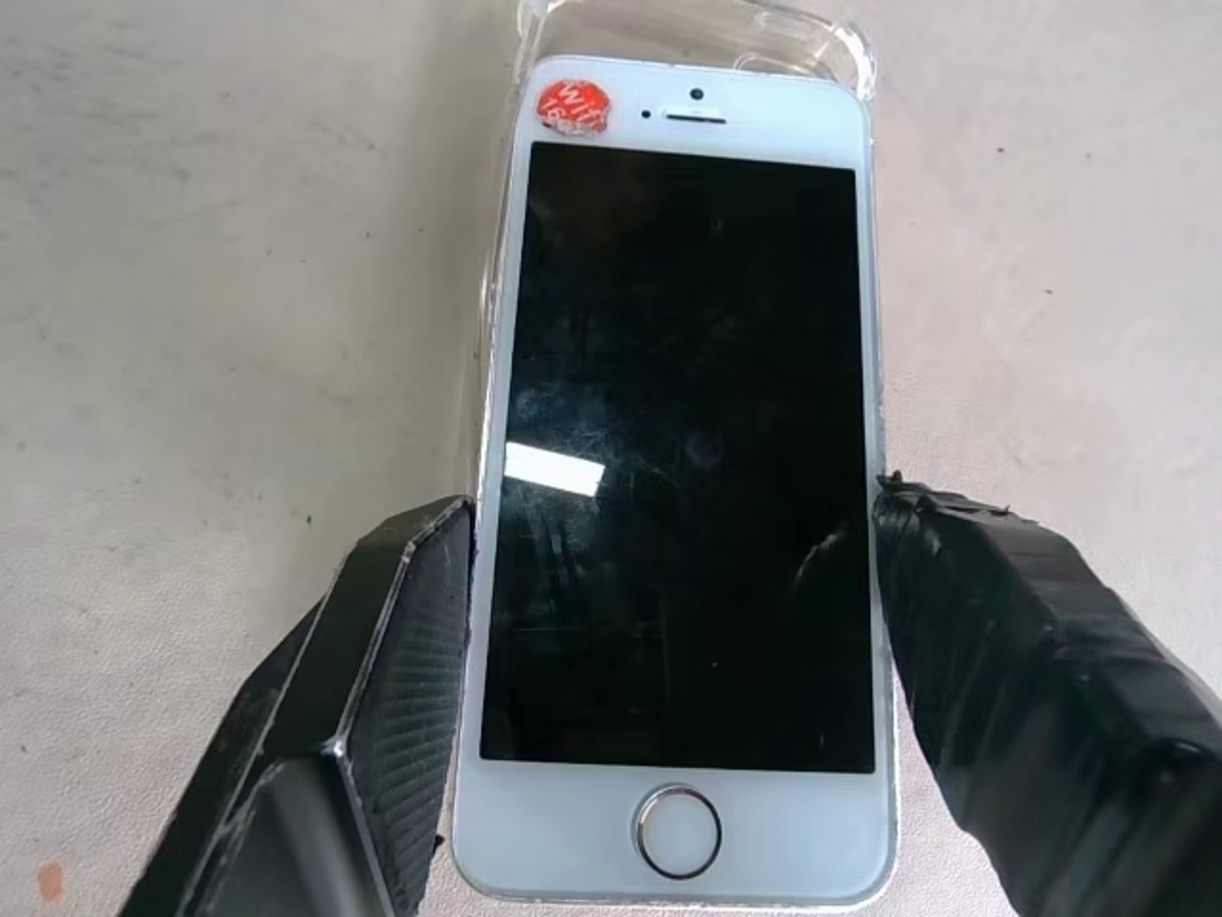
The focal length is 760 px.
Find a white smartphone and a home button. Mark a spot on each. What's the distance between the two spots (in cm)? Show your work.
White smartphone: at (676, 736), depth ≈ 9.6 cm
Home button: at (676, 830), depth ≈ 9.3 cm
Difference across the image ≈ 1.1 cm
Depth difference = 9.6 - 9.3 = 0.3 cm
Straight-line distance = sqrt(difference across the image^2 + depth difference^2) = sqrt(1.1^2 + 0.3^2) = 1.1 cm
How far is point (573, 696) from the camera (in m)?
0.10
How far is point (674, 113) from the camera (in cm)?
11.5
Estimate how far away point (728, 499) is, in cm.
10.3
